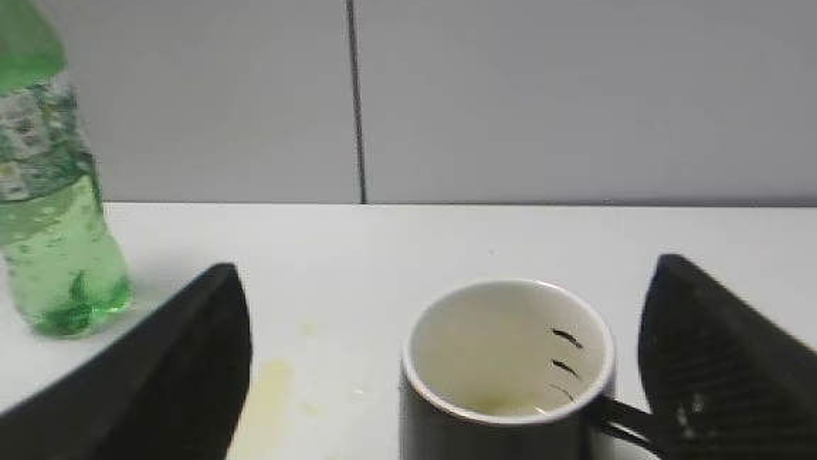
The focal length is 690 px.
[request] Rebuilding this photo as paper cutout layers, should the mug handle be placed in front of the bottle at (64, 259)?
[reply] yes
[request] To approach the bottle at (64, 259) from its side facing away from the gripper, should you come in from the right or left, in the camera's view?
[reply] left
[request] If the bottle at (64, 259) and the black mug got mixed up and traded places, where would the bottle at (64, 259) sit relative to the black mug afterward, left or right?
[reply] right
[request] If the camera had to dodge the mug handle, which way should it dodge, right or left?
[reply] left
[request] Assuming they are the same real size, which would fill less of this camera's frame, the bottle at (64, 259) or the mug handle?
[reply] the bottle
